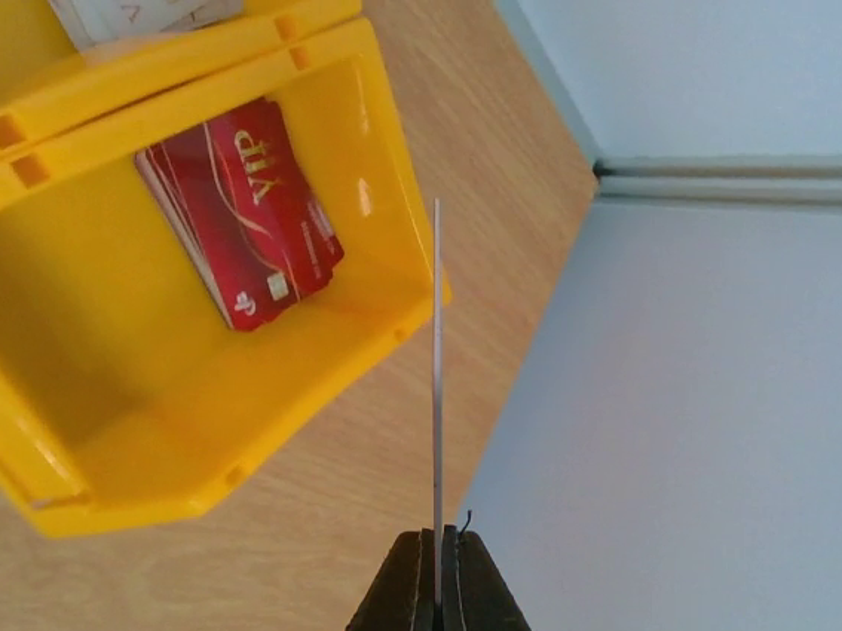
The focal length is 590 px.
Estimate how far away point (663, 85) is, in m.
0.412
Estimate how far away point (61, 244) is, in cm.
21.7
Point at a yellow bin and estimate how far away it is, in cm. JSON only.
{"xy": [118, 412], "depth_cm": 24.4}
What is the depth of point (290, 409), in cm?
22.0
